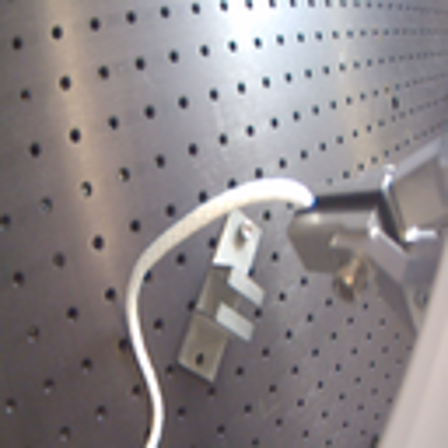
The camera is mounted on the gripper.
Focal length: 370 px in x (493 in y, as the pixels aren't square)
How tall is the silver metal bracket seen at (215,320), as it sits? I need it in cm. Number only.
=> 2.9
